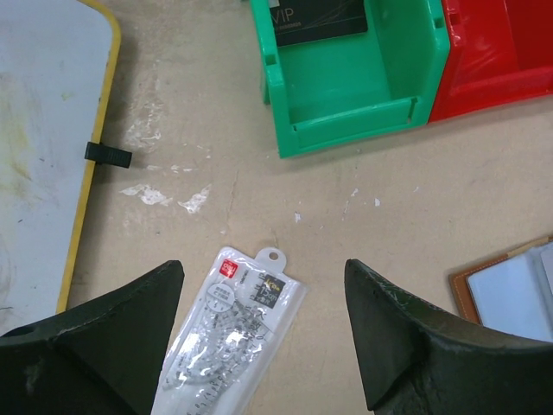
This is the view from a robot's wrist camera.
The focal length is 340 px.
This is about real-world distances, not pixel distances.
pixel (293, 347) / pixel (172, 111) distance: 23 centimeters
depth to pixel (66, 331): 7 centimeters
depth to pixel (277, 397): 29 centimeters
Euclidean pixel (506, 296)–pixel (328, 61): 26 centimeters
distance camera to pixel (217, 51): 28 centimeters
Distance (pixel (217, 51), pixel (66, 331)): 27 centimeters
